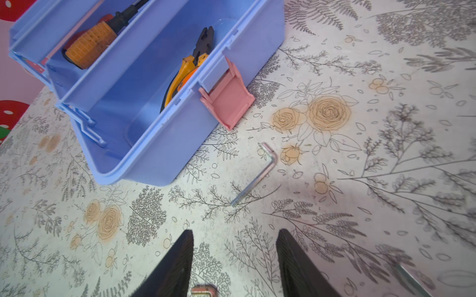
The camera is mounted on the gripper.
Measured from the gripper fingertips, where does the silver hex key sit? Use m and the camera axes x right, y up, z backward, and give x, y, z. (0.020, 0.014, -0.071)
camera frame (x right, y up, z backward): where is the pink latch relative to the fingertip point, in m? (-0.008, 0.093, -0.086)
